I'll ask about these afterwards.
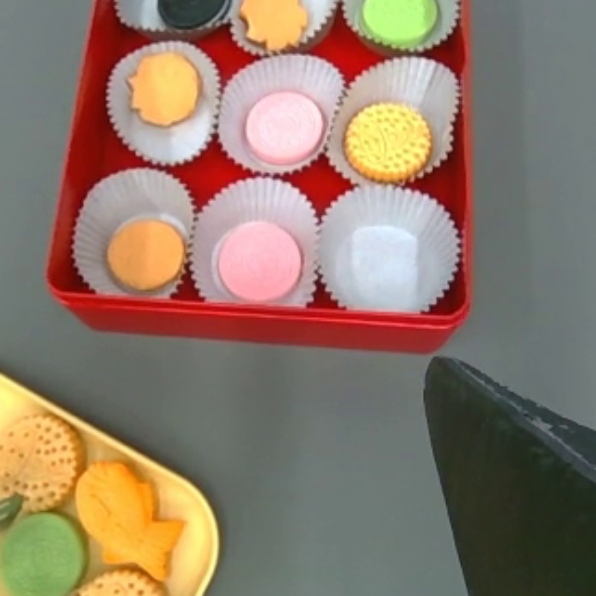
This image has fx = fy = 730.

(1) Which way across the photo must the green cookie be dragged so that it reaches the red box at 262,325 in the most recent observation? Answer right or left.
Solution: Right.
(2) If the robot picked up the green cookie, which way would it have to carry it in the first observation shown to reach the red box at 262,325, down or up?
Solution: Up.
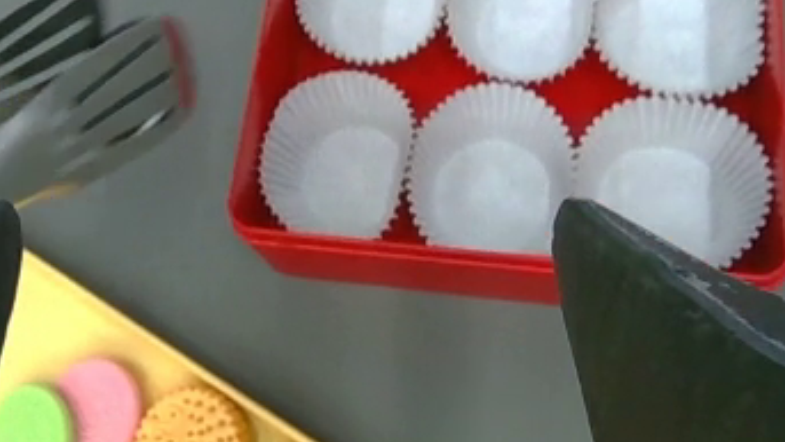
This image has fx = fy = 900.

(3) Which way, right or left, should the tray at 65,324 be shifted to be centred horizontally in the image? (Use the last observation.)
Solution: Right.
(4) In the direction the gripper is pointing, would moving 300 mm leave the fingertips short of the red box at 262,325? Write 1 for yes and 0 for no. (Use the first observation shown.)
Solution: 0
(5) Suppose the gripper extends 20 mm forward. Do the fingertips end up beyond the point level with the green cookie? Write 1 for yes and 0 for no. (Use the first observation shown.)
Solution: 0
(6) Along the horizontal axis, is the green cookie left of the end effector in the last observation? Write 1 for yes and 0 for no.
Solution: 1
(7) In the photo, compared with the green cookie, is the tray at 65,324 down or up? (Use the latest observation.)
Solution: Up.
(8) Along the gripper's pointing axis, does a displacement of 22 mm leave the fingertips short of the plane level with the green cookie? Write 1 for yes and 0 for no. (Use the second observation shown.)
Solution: 1
